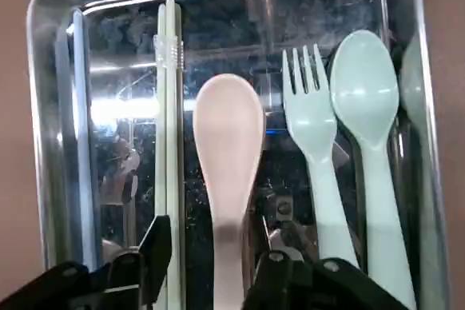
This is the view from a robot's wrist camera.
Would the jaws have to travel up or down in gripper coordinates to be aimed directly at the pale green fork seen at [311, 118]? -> up
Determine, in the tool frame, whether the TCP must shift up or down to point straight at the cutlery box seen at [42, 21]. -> up
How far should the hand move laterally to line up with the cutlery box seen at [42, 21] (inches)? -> 3.8 in left
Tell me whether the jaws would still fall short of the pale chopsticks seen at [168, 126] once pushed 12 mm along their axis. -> yes
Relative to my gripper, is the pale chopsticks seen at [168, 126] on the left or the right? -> left
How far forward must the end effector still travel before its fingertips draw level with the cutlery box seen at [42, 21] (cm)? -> 3.2 cm
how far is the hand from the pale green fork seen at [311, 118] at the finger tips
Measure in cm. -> 7.5 cm
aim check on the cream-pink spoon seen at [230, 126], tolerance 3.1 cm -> no
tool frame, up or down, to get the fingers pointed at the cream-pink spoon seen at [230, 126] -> up
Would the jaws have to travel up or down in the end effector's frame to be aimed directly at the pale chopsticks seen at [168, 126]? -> up
